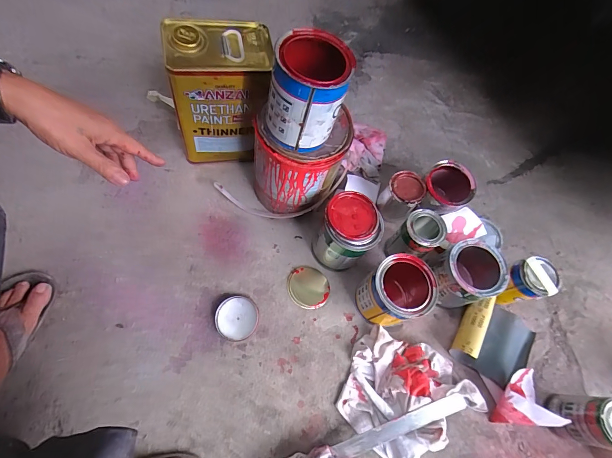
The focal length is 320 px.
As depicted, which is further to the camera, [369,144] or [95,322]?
[369,144]

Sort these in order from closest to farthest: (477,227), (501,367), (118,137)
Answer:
(118,137)
(501,367)
(477,227)

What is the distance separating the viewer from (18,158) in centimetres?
62.2

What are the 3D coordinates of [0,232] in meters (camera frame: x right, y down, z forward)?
(-0.353, 0.005, 0.370)

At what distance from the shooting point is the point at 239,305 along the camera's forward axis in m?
0.582

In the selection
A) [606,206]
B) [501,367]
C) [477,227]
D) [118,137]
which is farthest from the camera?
[606,206]

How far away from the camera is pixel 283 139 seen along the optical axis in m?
0.469

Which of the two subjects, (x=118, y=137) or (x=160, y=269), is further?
(x=160, y=269)

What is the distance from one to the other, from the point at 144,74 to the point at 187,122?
26.9cm

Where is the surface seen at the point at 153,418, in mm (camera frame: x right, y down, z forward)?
(-247, 309, 520)

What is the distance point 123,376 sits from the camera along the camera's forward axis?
1.748 feet

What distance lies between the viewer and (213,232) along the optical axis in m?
0.630

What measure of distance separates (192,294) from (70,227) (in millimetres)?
273

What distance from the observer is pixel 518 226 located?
0.721m

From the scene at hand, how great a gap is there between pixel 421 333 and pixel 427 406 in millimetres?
142

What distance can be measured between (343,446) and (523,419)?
1.001ft

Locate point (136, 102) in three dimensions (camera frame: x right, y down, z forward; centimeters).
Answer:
(-36.4, -27.1, 68.6)

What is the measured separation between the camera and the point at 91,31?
2.240 ft

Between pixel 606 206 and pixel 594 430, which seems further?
pixel 606 206

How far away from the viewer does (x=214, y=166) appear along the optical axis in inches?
26.02

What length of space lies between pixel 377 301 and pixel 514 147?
0.582 metres

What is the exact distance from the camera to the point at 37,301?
53.9cm

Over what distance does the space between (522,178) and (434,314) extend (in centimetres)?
42.0
